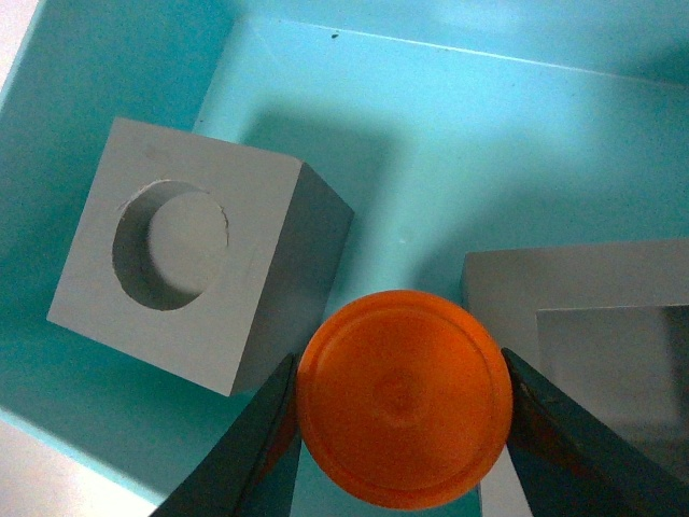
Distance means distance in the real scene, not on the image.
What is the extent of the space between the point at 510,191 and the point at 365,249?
0.259ft

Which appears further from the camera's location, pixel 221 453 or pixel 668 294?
pixel 668 294

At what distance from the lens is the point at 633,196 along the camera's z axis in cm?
20.0

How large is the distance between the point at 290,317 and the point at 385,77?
5.82 inches

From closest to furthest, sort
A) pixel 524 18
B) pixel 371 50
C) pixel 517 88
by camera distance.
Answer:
pixel 524 18
pixel 517 88
pixel 371 50

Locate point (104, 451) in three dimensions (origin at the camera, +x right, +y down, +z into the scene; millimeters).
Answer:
(-80, 63, 141)

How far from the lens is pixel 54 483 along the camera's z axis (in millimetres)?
258

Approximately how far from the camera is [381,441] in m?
0.09

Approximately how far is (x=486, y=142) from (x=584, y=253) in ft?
0.35

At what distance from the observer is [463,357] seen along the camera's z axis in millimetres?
89

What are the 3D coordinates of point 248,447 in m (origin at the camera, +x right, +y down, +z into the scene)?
(-0.016, 0.030, 0.070)

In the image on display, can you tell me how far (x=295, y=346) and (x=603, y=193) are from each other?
16.3 centimetres

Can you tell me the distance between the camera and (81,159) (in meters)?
0.20

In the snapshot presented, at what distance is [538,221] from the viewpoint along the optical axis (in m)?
0.21

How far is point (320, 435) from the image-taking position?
0.288ft

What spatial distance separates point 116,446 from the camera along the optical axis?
0.15m
